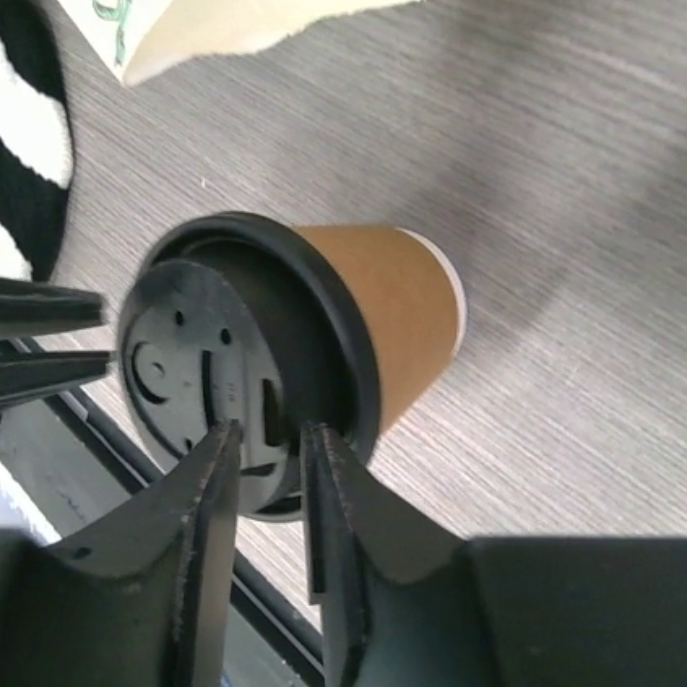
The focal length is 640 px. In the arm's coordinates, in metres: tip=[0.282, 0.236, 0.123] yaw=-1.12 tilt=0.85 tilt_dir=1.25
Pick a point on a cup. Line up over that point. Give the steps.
Cup: at (260, 324)
Spot straight below the gripper: (275, 439)
Gap right in the image ≈ -0.004 m
Gap up in the image ≈ 0.028 m
Image right, in the arm's axes = (cos(yaw), sin(yaw)) = (cos(-1.12), sin(-1.12)) = (0.436, -0.900)
Image up, in the arm's axes = (-sin(yaw), cos(yaw)) = (0.900, 0.436)
Move = gap right × image right + gap up × image up = -0.004 × (0.436, -0.900) + 0.028 × (0.900, 0.436) = (0.023, 0.016) m
New position = tip + move = (0.282, 0.236) + (0.023, 0.016) = (0.305, 0.252) m
Length of the move = √(0.023² + 0.016²) = 0.028 m
Lined up to begin with (within 0.02 m)? 0.028 ≥ 0.02, so no
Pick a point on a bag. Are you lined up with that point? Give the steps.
Bag: at (145, 23)
Spot straight below the gripper: (275, 439)
Gap right in the image ≈ -0.041 m
Gap up in the image ≈ 0.093 m
Image right, in the arm's axes = (cos(yaw), sin(yaw)) = (cos(-1.12), sin(-1.12)) = (0.436, -0.900)
Image up, in the arm's axes = (-sin(yaw), cos(yaw)) = (0.900, 0.436)
Move = gap right × image right + gap up × image up = -0.041 × (0.436, -0.900) + 0.093 × (0.900, 0.436) = (0.066, 0.077) m
New position = tip + move = (0.282, 0.236) + (0.066, 0.077) = (0.348, 0.313) m
Length of the move = √(0.066² + 0.077²) = 0.101 m
Lined up (within 0.02 m)? 0.101 ≥ 0.02, so no
